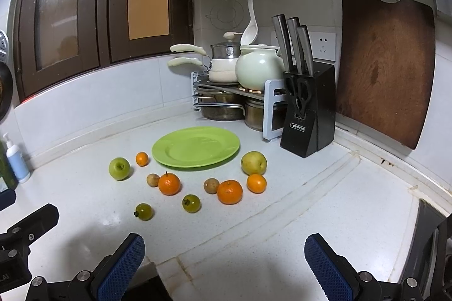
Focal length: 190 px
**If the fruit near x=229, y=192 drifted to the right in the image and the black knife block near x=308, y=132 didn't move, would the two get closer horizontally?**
yes

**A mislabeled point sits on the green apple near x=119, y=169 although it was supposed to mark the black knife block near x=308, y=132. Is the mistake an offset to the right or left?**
left

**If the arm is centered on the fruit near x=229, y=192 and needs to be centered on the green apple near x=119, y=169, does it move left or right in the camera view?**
left

